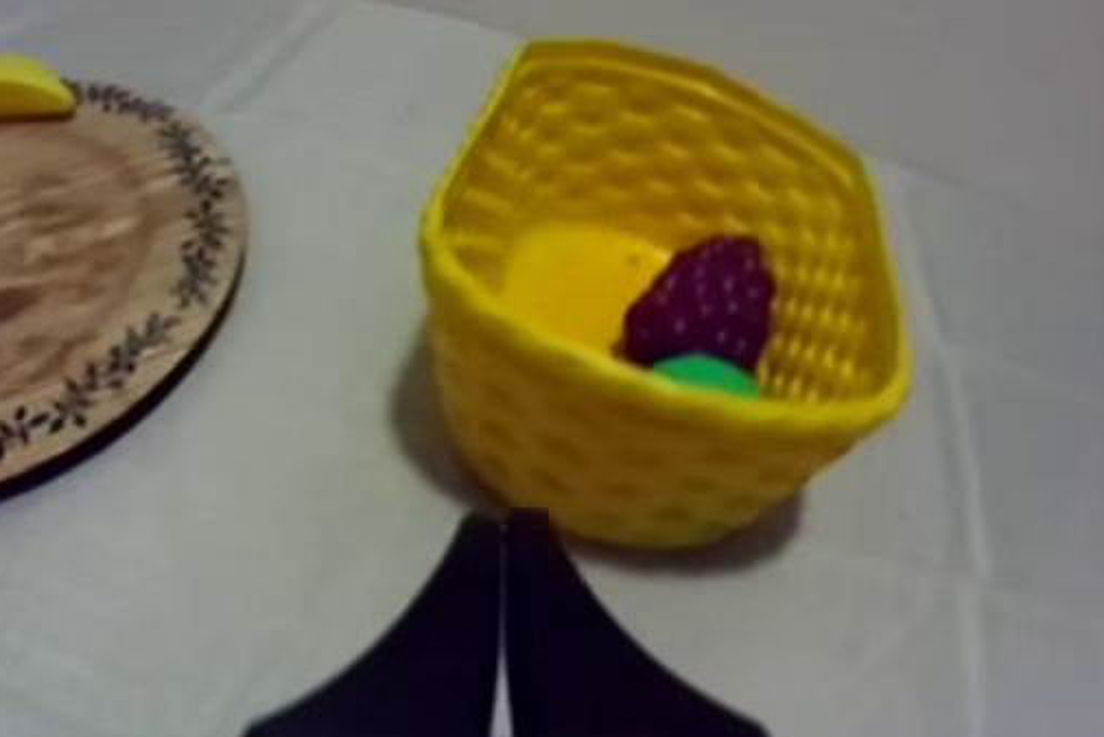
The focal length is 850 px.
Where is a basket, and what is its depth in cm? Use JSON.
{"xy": [628, 143], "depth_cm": 43.4}
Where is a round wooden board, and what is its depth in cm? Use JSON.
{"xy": [1, 300], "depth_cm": 34.1}
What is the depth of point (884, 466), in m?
0.40
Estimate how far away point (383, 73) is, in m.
0.55
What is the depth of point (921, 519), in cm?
37.4
